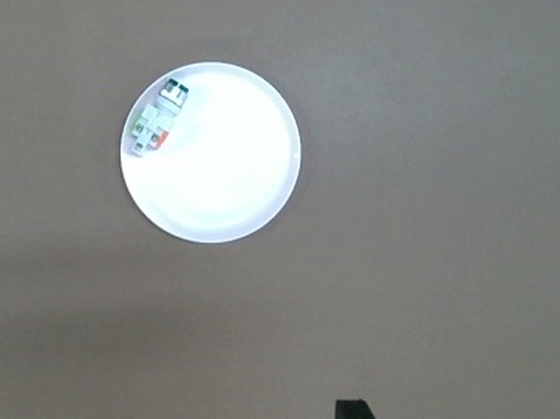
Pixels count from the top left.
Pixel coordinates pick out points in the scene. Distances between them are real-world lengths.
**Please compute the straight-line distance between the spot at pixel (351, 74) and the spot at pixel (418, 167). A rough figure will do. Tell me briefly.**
About 12 cm, straight-line.

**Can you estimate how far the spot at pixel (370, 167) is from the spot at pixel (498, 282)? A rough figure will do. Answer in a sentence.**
The distance is about 18 cm.

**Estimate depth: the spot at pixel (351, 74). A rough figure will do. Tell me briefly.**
63 cm, roughly.

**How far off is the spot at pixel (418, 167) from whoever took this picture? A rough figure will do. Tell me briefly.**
65 cm.

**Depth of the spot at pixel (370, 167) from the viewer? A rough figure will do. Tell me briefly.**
Approximately 64 cm.

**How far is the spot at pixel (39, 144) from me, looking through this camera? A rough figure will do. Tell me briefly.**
61 cm from the camera.

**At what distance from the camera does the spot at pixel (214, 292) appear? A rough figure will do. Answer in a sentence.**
The spot at pixel (214, 292) sits about 64 cm away.

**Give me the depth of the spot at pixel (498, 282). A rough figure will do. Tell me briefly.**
Depth: 67 cm.

